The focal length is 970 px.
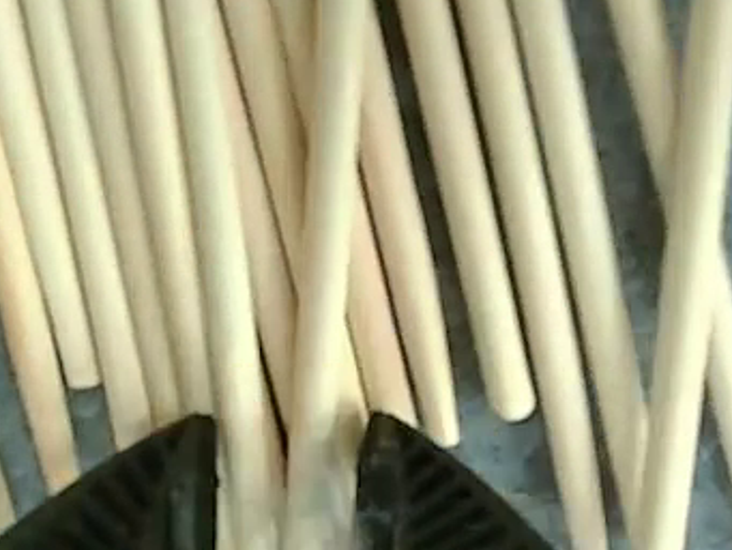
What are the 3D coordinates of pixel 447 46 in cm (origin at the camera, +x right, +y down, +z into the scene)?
(1.0, -2.7, 11.5)

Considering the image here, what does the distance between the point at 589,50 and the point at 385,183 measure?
0.031 meters

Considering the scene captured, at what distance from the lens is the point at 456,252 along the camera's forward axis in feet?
0.403

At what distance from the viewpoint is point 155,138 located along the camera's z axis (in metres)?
0.114

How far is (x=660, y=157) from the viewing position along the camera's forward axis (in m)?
0.124

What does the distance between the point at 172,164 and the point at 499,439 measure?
5.8 centimetres

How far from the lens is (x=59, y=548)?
9.7cm

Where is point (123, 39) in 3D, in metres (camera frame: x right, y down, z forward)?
(-0.028, -0.028, 0.111)

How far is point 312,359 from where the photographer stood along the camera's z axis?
0.399ft

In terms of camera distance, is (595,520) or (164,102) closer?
(164,102)

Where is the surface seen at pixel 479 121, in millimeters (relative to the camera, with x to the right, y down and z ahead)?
(14, -19, 121)

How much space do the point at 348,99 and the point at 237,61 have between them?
0.014m

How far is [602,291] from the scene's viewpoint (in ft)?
0.416

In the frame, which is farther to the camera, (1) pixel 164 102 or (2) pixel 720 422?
(2) pixel 720 422

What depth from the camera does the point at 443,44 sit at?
0.115 m

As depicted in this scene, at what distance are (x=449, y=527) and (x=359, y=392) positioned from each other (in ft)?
0.093

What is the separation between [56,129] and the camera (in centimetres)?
11.3

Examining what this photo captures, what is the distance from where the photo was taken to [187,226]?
0.119m

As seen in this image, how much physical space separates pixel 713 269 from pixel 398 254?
0.132 feet
